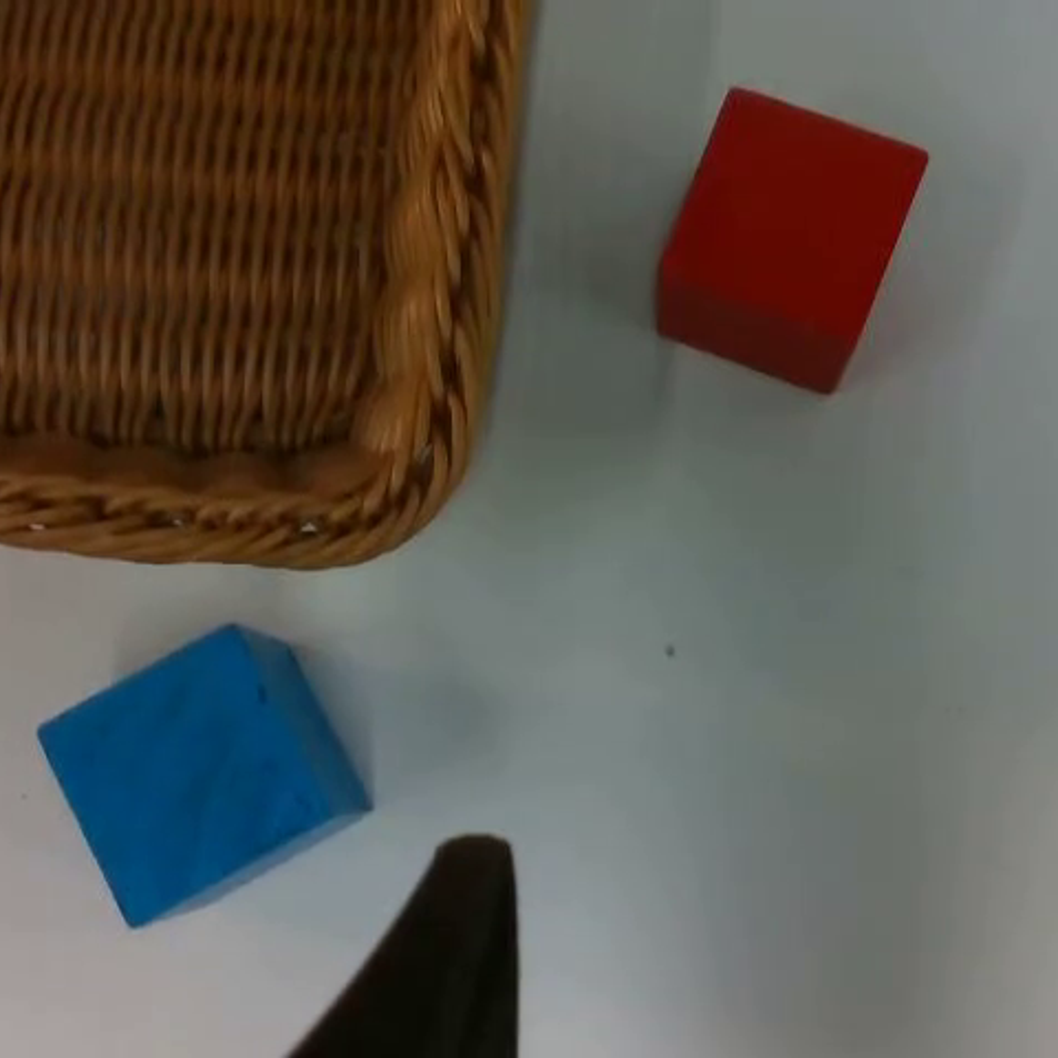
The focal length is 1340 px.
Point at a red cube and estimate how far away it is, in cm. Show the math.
Location: (787, 239)
Endpoints: (734, 362), (830, 118)
Size in the image = √((830 − 734)² + (362 − 118)²) = 262 px
True size ≈ 6.3 cm
Depth = focal length × true size / size in the image = 1340 × 6.3 / 262 = 32.2 cm
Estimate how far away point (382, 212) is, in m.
0.35
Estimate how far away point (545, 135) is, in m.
0.36
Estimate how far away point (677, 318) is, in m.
0.34
